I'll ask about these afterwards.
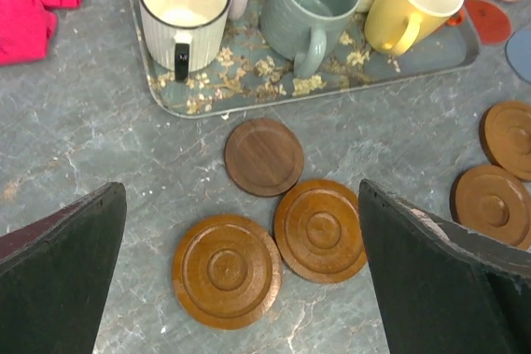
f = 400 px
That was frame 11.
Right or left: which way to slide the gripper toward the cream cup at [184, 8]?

Left

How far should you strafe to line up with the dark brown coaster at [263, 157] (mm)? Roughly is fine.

Right: 23 mm

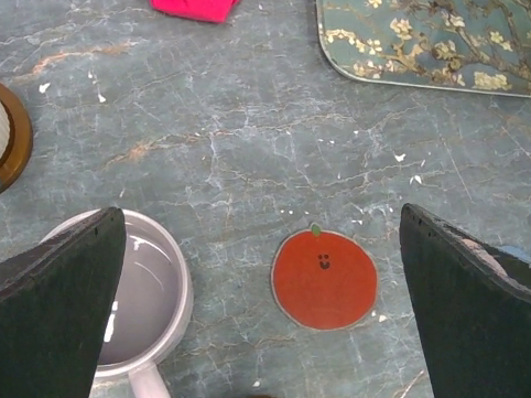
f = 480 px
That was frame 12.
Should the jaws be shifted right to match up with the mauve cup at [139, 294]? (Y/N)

N

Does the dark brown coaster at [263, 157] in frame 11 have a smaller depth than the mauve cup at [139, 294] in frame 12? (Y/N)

N

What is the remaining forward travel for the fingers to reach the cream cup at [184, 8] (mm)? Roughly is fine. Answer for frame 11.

305 mm

